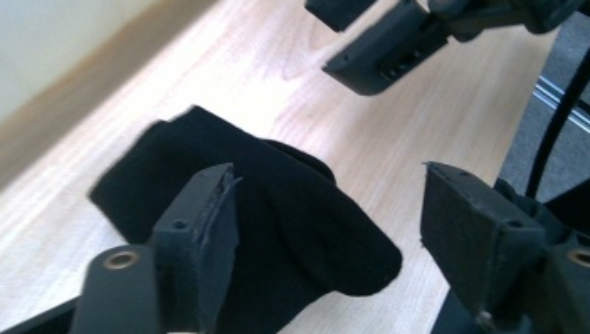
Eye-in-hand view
> Which has the lower depth value, the spot at pixel column 286, row 306 or the spot at pixel column 295, row 148?
spot at pixel column 286, row 306
> Camera distance of the spot at pixel column 68, row 168 (mm)? Leave out the unit.
166
> What's the camera depth reading for the spot at pixel column 456, row 250 (mm)? Leave out the unit.
87
> At what distance from the camera does the spot at pixel column 449, row 267 appear (mm)? Leave out the unit.
90
> How far off is the spot at pixel column 227, row 143 from whoever took this picture (mm)? Leave out the unit.
138
> Where along the depth axis is the spot at pixel column 10, row 150, counting from the camera (mm)? Leave out the unit.
163
